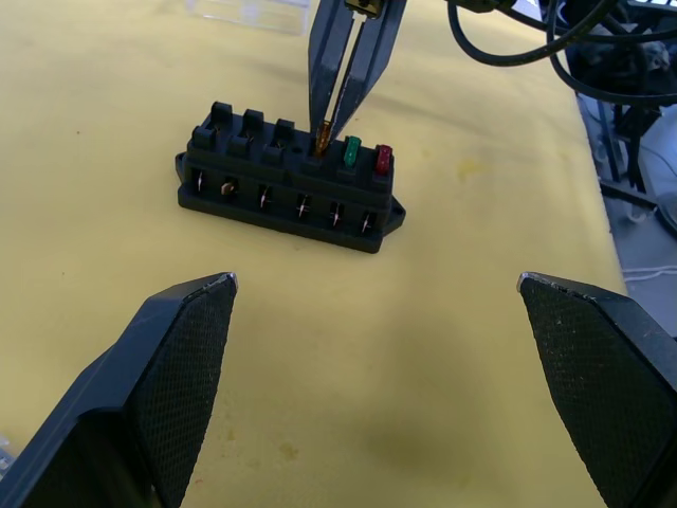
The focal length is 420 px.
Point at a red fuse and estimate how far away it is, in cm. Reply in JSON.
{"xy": [384, 150], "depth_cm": 18.5}
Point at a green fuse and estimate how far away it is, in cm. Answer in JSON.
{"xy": [353, 142], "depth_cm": 18.4}
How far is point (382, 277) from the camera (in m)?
0.186
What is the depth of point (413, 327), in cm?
16.8
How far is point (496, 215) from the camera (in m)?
0.227
